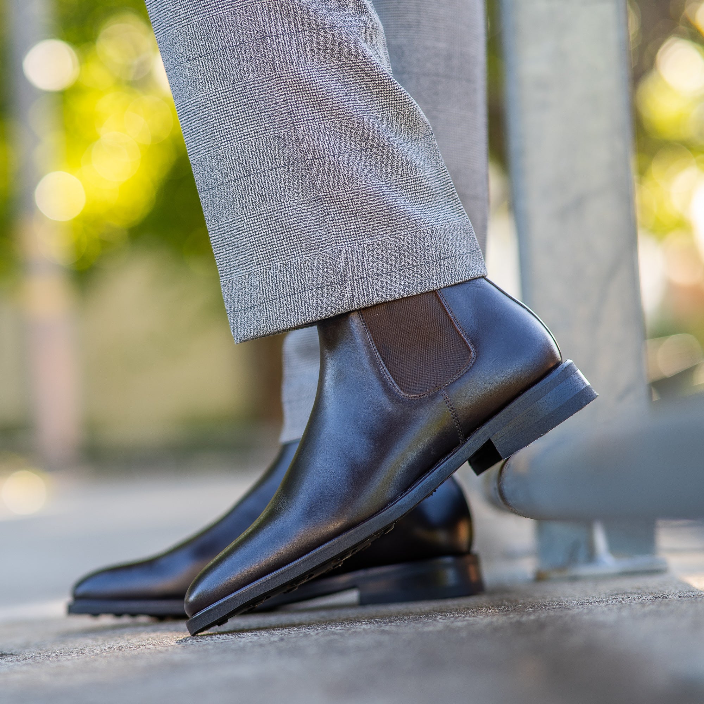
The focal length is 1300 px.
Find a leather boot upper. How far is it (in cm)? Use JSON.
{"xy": [382, 428], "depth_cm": 83.3}
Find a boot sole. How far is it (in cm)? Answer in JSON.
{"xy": [366, 582], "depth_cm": 94.1}
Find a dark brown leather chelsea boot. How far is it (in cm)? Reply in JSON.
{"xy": [369, 573], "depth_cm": 94.2}
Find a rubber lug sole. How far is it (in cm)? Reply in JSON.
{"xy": [476, 450], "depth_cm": 82.7}
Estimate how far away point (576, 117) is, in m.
1.178
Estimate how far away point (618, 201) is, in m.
1.159
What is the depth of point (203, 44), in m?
0.831
